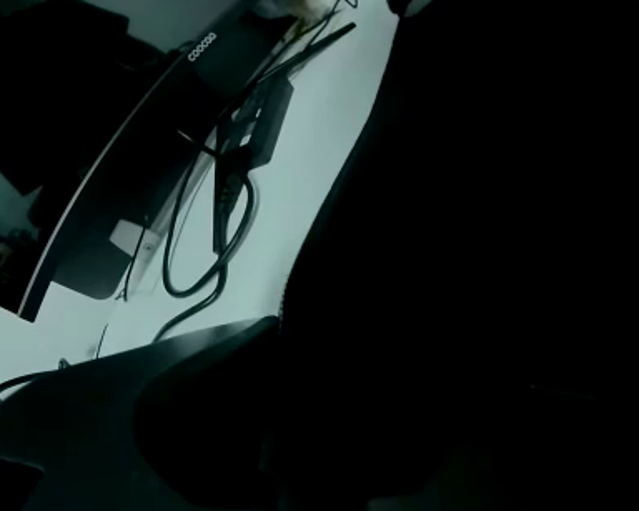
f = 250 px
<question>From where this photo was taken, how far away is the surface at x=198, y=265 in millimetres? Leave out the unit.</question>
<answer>215</answer>
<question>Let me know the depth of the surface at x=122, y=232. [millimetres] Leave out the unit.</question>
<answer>254</answer>
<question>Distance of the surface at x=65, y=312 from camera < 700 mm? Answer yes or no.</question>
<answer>yes</answer>
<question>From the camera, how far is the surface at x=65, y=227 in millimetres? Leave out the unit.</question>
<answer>144</answer>
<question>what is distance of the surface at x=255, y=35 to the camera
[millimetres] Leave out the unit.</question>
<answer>298</answer>
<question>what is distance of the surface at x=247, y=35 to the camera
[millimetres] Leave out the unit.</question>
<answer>287</answer>
